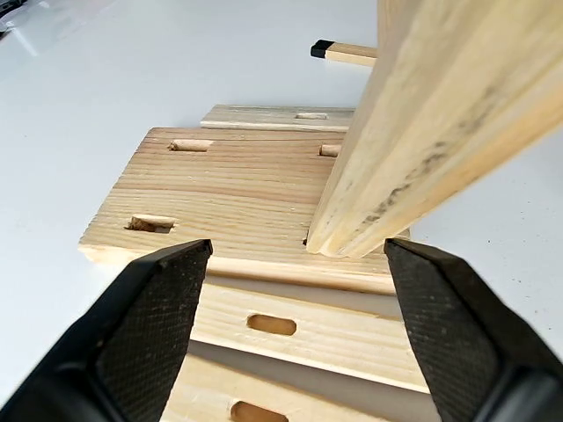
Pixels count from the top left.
Prompt: Can you measure pixel (455, 288) to pixel (431, 392), in cm? A rough figure will do.
Response: 3 cm

Prompt: Give the depth of pixel (459, 280) relative to the camera.
1: 13 cm 2: 6 cm 3: 53 cm 4: 26 cm
Response: 2: 6 cm

Prompt: Depth of pixel (455, 288) from the viewer?
1: 9 cm 2: 6 cm
Response: 2: 6 cm

Prompt: What is the direct line distance between pixel (407, 280) and pixel (321, 406)?
1: 9 cm 2: 18 cm 3: 38 cm 4: 4 cm
Response: 1: 9 cm

Prompt: From where this photo was taken, how far away is pixel (407, 280)?
1: 2 cm 2: 4 cm 3: 15 cm 4: 8 cm
Response: 4: 8 cm

Prompt: Hey, which is nearer the camera, pixel (321, 406) or pixel (404, 257)?
1: pixel (321, 406) 2: pixel (404, 257)
Response: 2: pixel (404, 257)

Prompt: What's the distance from my viewpoint to pixel (441, 311)?
1: 25 cm 2: 3 cm 3: 12 cm 4: 6 cm
Response: 4: 6 cm

Prompt: Is pixel (431, 392) out past 3 cm from the camera?
1: Yes 2: No
Response: 1: Yes

